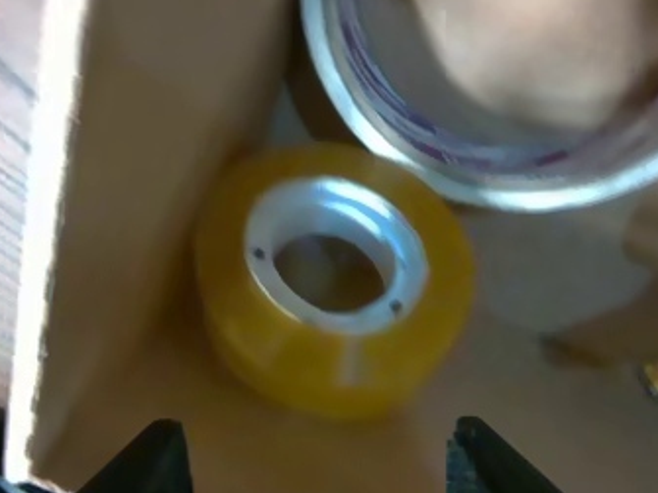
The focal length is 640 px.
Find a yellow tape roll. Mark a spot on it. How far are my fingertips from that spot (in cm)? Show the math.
Where the fingertips would meet: pixel (312, 468), depth ≈ 9.5 cm
Yellow tape roll: pixel (340, 362), depth ≈ 11.8 cm
Ahead = object depth - fingertip depth = 11.8 - 9.5 = 2.3 cm
Right of the fingertips ≈ 0.5 cm
Down from the fingertips ≈ -1.1 cm
Total distance = √(ahead² + right² + down²) = √(2.3² + 0.5² + (-1.1)²) = 2.6 cm
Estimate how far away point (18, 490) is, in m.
0.235
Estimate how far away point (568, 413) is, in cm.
15.1
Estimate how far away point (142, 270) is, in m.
0.107
